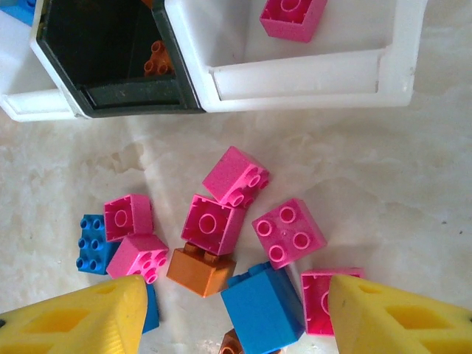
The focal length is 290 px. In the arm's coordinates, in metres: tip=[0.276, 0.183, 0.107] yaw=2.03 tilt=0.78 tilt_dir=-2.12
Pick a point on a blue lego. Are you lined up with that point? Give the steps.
Blue lego: at (262, 305)
Where the gripper would land if lowered straight down: (311, 263)
Error right in the image ≈ -0.020 m
Error up in the image ≈ -0.020 m
Image right, in the arm's axes = (cos(yaw), sin(yaw)) = (cos(2.03), sin(2.03)) = (-0.443, 0.896)
Image up, in the arm's axes = (-sin(yaw), cos(yaw)) = (-0.896, -0.443)
Move = error right · image right + error up · image up = -0.020 · (-0.443, 0.896) + (-0.020) · (-0.896, -0.443) = (0.027, -0.009) m
New position = tip + move = (0.276, 0.183) + (0.027, -0.009) = (0.303, 0.174) m
Length of the move = √(0.027² + (-0.009)²) = 0.028 m
Lined up (within 0.02 m)? 0.028 ≥ 0.02, so no
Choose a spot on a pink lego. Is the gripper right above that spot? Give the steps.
Pink lego: at (293, 16)
Where the gripper would land if lowered straight down: (311, 263)
Error right in the image ≈ 0.004 m
Error up in the image ≈ 0.152 m
Image right, in the arm's axes = (cos(yaw), sin(yaw)) = (cos(2.03), sin(2.03)) = (-0.443, 0.896)
Image up, in the arm's axes = (-sin(yaw), cos(yaw)) = (-0.896, -0.443)
Move = error right · image right + error up · image up = 0.004 · (-0.443, 0.896) + 0.152 · (-0.896, -0.443) = (-0.138, -0.064) m
New position = tip + move = (0.276, 0.183) + (-0.138, -0.064) = (0.138, 0.119) m
Length of the move = √((-0.138)² + (-0.064)²) = 0.152 m
Lined up (within 0.02 m)? 0.152 ≥ 0.02, so no
